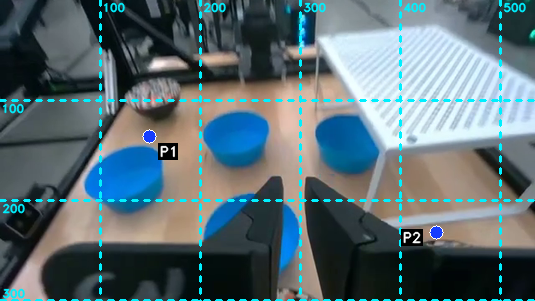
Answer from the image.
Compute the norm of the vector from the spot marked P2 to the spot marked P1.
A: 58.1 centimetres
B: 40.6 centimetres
A

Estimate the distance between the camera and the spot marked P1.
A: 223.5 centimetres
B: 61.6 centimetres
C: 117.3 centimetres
B

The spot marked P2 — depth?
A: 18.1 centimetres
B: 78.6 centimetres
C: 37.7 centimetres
C

